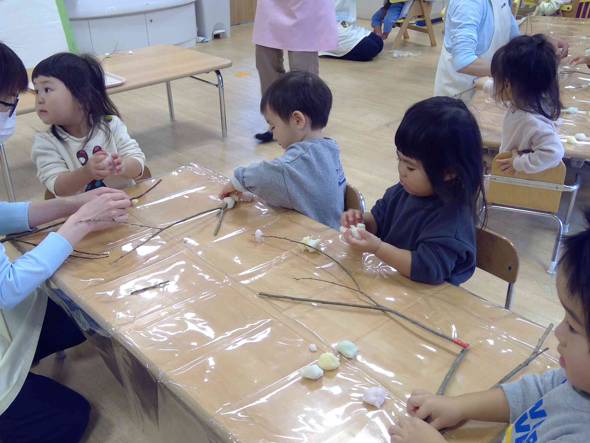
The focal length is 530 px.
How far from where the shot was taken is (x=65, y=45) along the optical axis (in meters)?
3.83

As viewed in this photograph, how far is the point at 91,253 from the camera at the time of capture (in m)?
1.35

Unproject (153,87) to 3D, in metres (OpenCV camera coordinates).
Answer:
(-1.37, -1.29, 5.06)

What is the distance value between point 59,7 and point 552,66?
3.44m

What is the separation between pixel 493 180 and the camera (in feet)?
7.50

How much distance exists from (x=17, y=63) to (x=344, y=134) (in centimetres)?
285

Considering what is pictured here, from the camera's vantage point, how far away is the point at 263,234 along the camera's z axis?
1.44m

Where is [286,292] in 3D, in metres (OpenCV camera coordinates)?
(-0.02, 0.16, 1.20)

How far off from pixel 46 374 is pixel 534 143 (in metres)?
2.03

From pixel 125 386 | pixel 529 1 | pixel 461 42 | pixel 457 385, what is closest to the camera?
pixel 457 385

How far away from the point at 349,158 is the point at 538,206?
1461 mm

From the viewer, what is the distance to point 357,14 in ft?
25.5

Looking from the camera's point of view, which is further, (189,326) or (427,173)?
(427,173)

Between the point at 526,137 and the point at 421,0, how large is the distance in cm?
457

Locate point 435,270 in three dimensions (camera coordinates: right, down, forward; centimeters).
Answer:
(32, 11, 120)

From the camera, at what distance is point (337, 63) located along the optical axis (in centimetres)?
573

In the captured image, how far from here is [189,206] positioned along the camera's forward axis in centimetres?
159

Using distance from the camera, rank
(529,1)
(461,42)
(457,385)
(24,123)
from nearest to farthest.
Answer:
(457,385)
(461,42)
(24,123)
(529,1)

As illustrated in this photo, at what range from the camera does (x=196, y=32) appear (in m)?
6.25

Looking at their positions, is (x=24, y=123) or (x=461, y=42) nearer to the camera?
(x=461, y=42)

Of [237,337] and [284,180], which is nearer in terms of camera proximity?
[237,337]

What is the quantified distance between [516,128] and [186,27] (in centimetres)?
471

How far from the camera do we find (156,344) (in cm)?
104
